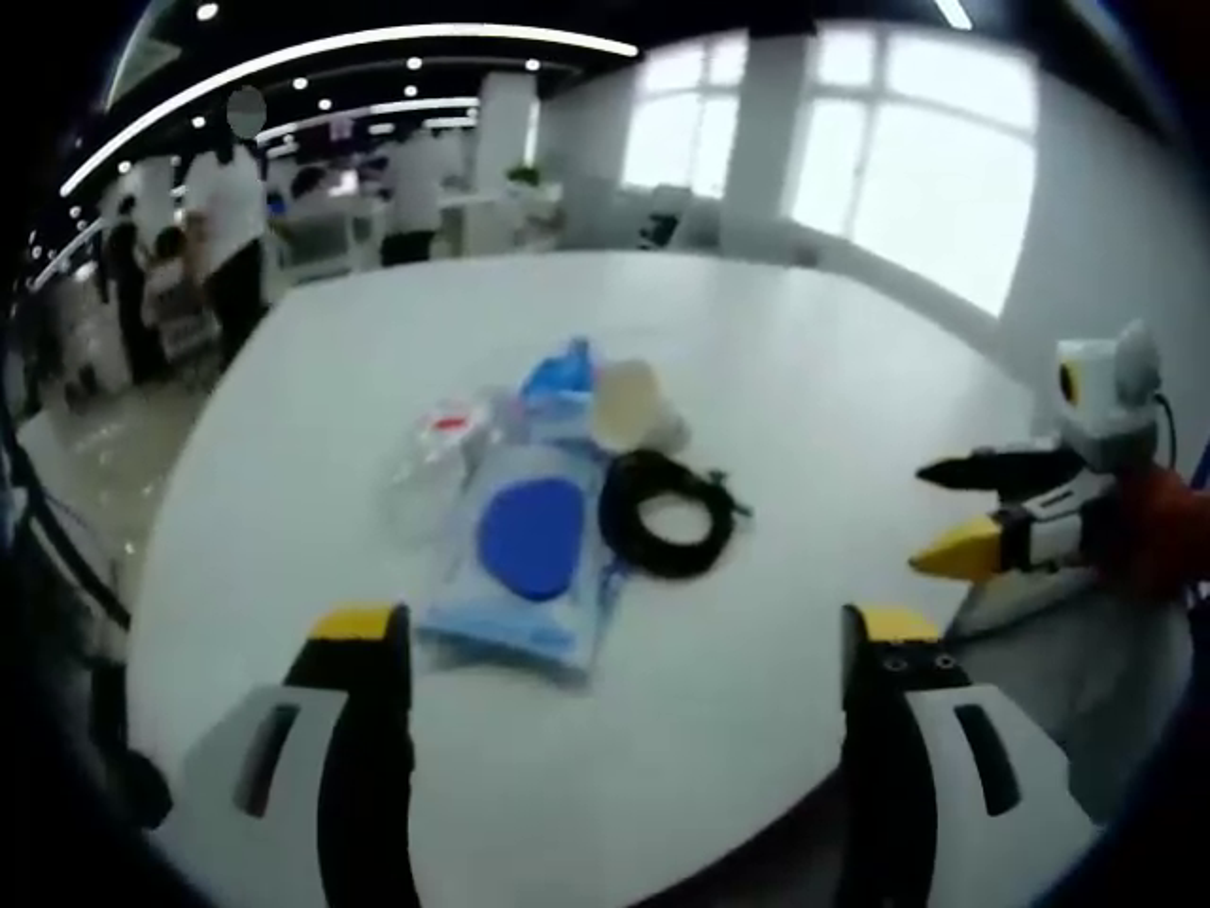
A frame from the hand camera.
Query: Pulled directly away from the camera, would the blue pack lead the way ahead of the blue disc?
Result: yes
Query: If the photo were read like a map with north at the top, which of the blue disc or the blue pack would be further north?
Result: the blue pack
